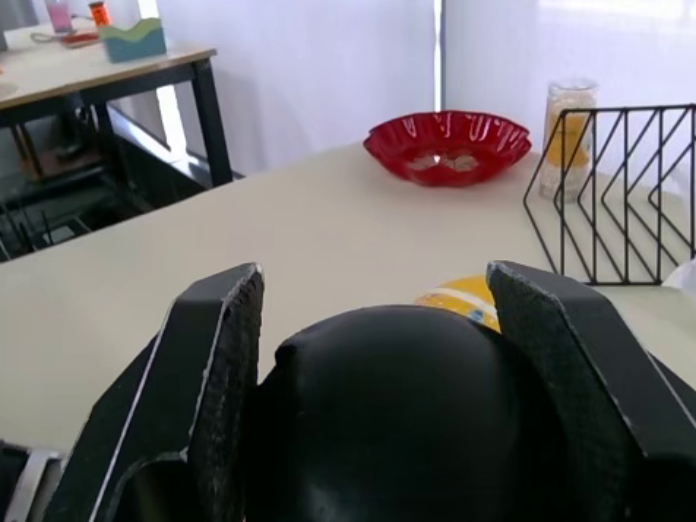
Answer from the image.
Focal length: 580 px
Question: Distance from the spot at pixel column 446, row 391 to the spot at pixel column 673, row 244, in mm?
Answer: 634 mm.

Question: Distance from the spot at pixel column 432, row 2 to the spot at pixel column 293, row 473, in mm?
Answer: 1113 mm.

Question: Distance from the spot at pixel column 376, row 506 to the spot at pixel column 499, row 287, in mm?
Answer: 43 mm.

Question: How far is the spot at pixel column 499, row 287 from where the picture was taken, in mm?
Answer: 94 mm.

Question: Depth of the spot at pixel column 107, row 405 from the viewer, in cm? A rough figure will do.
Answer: 6 cm.

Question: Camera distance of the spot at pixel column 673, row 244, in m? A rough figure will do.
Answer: 0.61 m.

